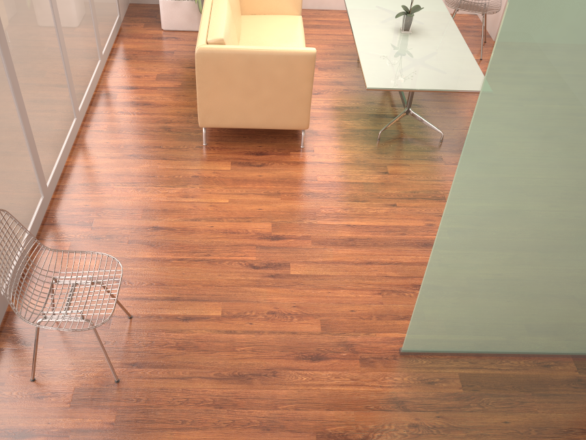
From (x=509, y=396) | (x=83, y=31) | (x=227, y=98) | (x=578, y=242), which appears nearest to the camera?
(x=578, y=242)

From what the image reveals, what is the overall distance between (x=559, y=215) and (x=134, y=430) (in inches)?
88.3

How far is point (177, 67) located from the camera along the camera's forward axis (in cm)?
587

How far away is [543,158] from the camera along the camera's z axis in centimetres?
256

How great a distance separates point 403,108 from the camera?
550 centimetres

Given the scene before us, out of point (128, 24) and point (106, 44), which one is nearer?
point (106, 44)

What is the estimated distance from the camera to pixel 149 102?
533 centimetres

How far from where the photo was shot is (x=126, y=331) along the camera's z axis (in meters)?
3.36

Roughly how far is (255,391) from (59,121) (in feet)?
8.47

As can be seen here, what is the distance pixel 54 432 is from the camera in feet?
9.33

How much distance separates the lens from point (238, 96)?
460 cm

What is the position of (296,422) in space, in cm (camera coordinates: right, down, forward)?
(2, 102, 298)

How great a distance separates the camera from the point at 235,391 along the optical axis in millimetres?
3098

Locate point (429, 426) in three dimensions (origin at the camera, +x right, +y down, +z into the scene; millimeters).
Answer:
(693, 1050, 3014)

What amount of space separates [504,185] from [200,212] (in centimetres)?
221

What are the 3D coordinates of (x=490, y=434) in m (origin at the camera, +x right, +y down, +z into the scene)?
(1.00, 1.08, 3.00)

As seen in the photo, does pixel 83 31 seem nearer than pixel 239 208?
No

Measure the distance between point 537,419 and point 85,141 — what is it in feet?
12.4

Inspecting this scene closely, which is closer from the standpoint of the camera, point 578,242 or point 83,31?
point 578,242

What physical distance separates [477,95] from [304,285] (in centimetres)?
302

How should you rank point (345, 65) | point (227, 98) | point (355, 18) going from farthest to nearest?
point (345, 65)
point (355, 18)
point (227, 98)

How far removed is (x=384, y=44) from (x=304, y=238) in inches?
79.0

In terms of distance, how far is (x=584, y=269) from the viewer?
2.98 metres
